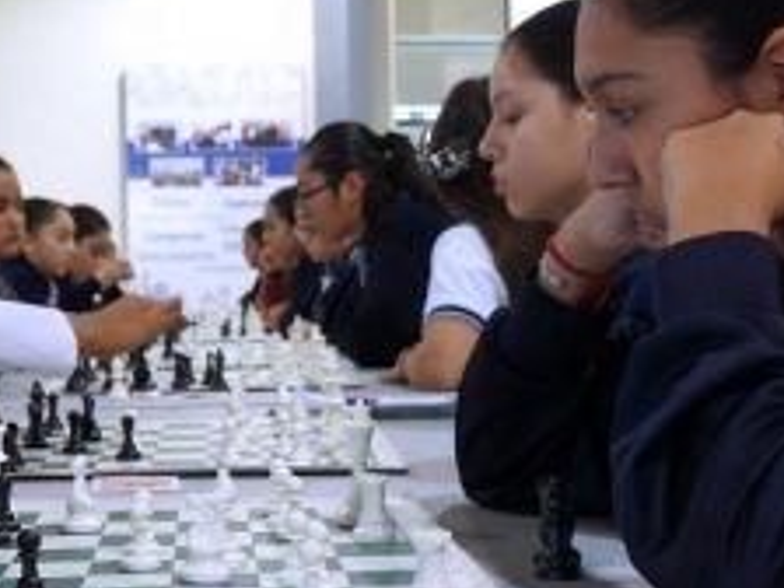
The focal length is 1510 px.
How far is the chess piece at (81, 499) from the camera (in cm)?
159.2
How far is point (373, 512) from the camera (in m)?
1.54
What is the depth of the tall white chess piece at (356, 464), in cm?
155.6
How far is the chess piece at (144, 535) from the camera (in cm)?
139.3
